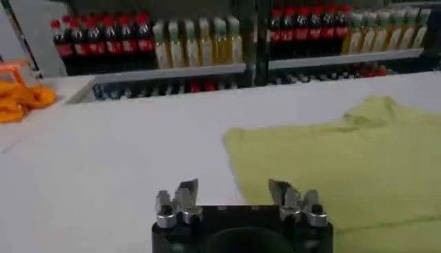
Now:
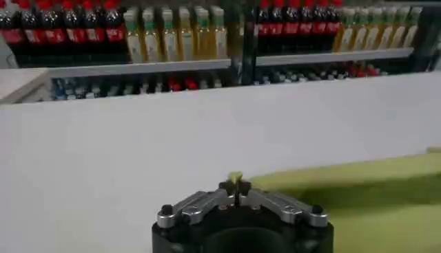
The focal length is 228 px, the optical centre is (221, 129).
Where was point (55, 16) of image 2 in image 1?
[97, 32]
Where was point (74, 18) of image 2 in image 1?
[113, 33]
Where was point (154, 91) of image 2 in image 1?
[177, 93]
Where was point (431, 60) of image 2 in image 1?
[438, 59]
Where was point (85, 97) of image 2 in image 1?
[119, 99]
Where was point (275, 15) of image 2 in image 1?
[286, 23]
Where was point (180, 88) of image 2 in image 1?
[200, 90]
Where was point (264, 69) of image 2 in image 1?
[277, 72]
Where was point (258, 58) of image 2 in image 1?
[270, 62]
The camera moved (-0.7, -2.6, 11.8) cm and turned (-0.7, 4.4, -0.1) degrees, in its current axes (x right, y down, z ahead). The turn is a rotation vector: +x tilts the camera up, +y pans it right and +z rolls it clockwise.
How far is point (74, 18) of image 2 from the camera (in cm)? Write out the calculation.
Match in image 1: (113, 33)
Lens distortion: small
With the camera's turn undone = (113, 33) rotated by (0.7, -4.4, 0.1) degrees = (90, 25)
Shift in x = 90 − 74 = 16 px
Pixels from centre = 90 − 221 = -131 px
Depth = (focal length × move right − pixels from centre × move ahead) ÷ shift = (228 × (-0.7) − (-131) × 11.8) ÷ 16 = (-159.6 − (-1545.8)) ÷ 16 = 1386.2 ÷ 16 = 86.6 cm
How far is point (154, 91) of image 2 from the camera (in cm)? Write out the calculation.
Match in image 1: (177, 93)
Lens distortion: small
With the camera's turn undone = (177, 93) rotated by (0.7, -4.4, 0.1) degrees = (158, 89)
Shift in x = 158 − 154 = 4 px, too small to triangulate
Estimated depth ≈ 109.7 cm
